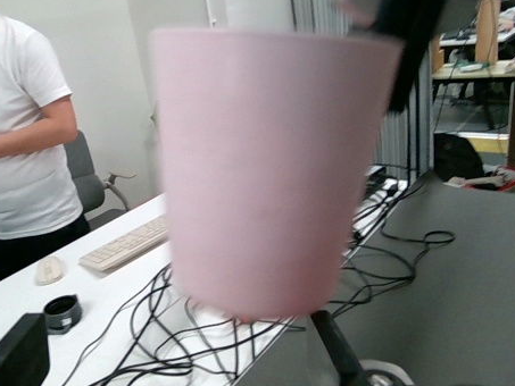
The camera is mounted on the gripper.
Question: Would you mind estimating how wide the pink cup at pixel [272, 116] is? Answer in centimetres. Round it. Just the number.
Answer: 6

